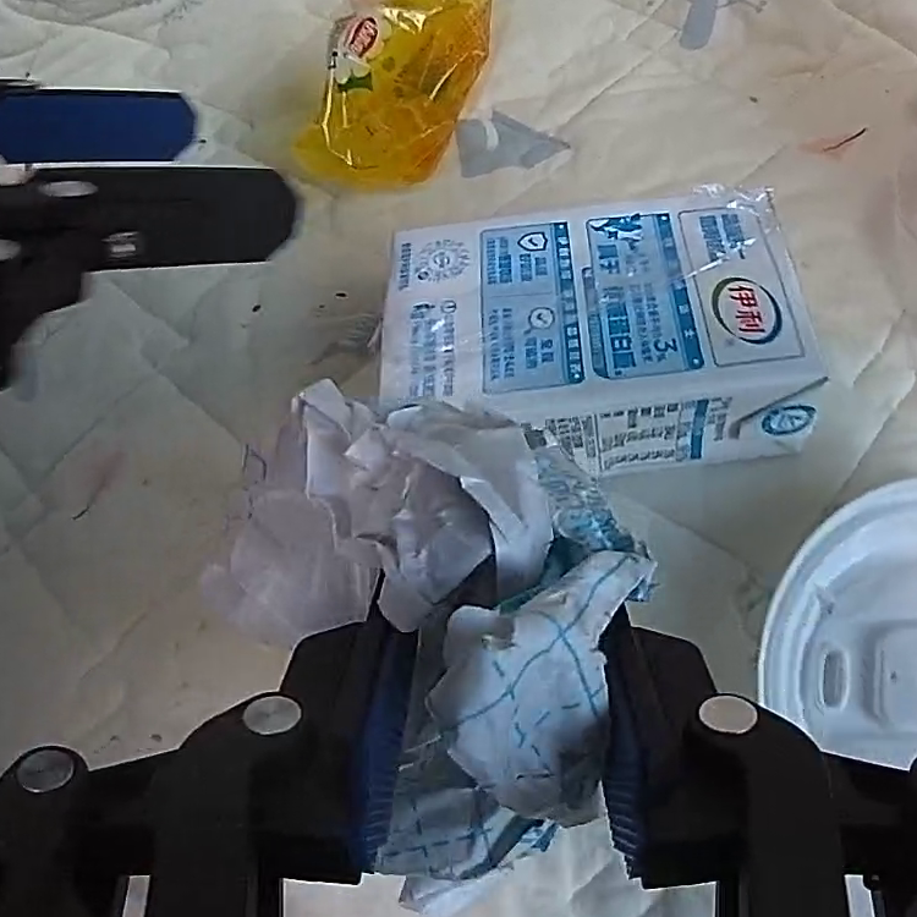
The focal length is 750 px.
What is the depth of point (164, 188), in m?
0.118
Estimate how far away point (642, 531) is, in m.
0.192
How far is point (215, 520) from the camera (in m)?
0.215
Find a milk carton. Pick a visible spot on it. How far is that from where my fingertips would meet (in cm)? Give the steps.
Where the fingertips would meet: pixel (495, 594), depth ≈ 12.9 cm
Milk carton: pixel (637, 330), depth ≈ 17.6 cm
Ahead = object depth - fingertip depth = 17.6 - 12.9 = 4.7 cm
Right of the fingertips ≈ 3.4 cm
Down from the fingertips ≈ -5.0 cm
Total distance = √(ahead² + right² + down²) = √(4.7² + 3.4² + (-5.0)²) = 7.7 cm
